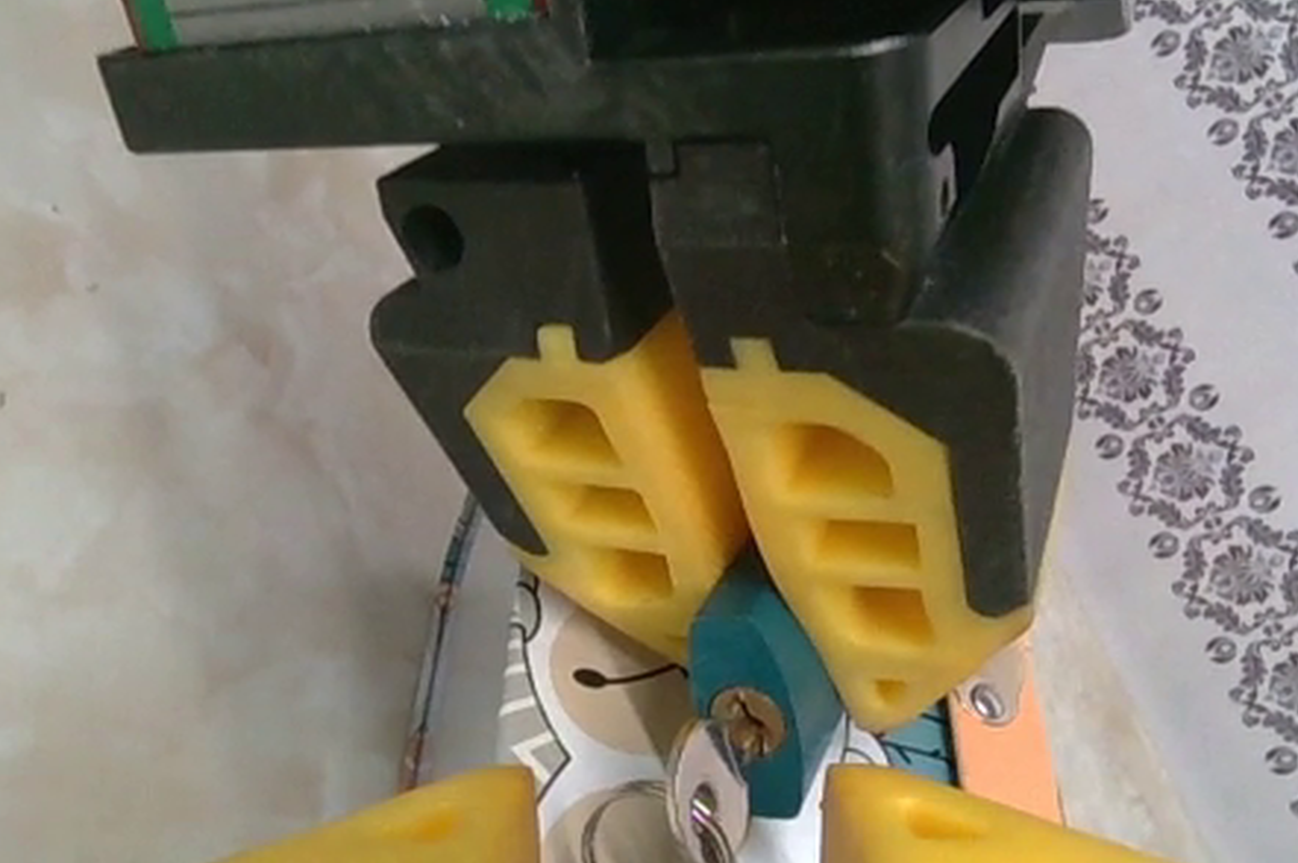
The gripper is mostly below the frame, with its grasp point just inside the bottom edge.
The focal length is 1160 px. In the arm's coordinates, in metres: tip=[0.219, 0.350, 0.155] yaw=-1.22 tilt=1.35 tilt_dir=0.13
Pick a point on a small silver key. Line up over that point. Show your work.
Small silver key: pixel (715, 782)
Where the gripper would land: below the picture
Gap right in the picture ≈ 0.018 m
Gap up in the picture ≈ 0.016 m
Picture right, in the arm's axes = (cos(yaw), sin(yaw)) = (cos(-1.22), sin(-1.22)) = (0.344, -0.939)
Picture up, in the arm's axes = (-sin(yaw), cos(yaw)) = (0.939, 0.344)
Move = gap right · picture right + gap up · picture up = 0.018 · (0.344, -0.939) + 0.016 · (0.939, 0.344) = (0.021, -0.011) m
Target = tip + move = (0.219, 0.350) + (0.021, -0.011) = (0.240, 0.339) m
Length of the move = √(0.021² + (-0.011)²) = 0.024 m
Lined up already (within 0.02 m)? 0.024 ≥ 0.02, so no
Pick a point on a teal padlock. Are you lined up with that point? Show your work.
Teal padlock: pixel (767, 661)
Where the gripper would land: below the picture
Gap right in the picture ≈ 0.012 m
Gap up in the picture ≈ 0.022 m
Picture right, in the arm's axes = (cos(yaw), sin(yaw)) = (cos(-1.22), sin(-1.22)) = (0.344, -0.939)
Picture up, in the arm's axes = (-sin(yaw), cos(yaw)) = (0.939, 0.344)
Move = gap right · picture right + gap up · picture up = 0.012 · (0.344, -0.939) + 0.022 · (0.939, 0.344) = (0.025, -0.004) m
Target = tip + move = (0.219, 0.350) + (0.025, -0.004) = (0.244, 0.346) m
Length of the move = √(0.025² + (-0.004)²) = 0.025 m
Lined up (within 0.02 m)? 0.025 ≥ 0.02, so no
